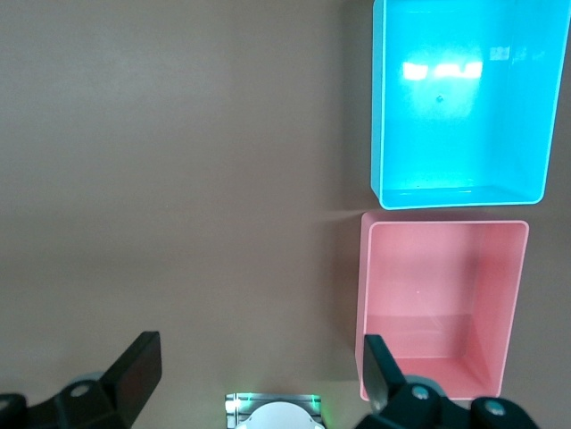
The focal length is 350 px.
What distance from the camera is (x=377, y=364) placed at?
123 mm

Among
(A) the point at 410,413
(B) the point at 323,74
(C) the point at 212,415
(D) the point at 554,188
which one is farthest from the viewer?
(C) the point at 212,415

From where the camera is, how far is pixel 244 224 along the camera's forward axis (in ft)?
2.04

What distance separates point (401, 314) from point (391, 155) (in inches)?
11.87

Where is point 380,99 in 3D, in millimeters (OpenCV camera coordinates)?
(132, -165, 489)

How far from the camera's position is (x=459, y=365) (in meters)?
0.66

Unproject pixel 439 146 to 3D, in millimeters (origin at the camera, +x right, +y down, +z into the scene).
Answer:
(259, -119, 587)

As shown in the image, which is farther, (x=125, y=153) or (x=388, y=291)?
(x=388, y=291)

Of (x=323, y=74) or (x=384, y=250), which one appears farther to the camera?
(x=384, y=250)

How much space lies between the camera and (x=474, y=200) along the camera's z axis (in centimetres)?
52.1

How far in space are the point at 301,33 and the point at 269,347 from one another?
568 millimetres

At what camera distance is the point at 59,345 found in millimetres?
684

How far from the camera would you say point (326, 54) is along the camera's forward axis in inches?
21.66

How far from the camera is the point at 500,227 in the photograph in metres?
0.58

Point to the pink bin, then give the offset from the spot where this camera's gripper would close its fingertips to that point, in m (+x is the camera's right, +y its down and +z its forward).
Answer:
(442, 304), offset (0.307, 0.109, 0.491)

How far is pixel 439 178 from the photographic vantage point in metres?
0.60

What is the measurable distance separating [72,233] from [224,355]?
0.37 meters

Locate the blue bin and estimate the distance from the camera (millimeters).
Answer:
[464,102], 569 millimeters

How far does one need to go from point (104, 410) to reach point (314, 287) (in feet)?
1.86
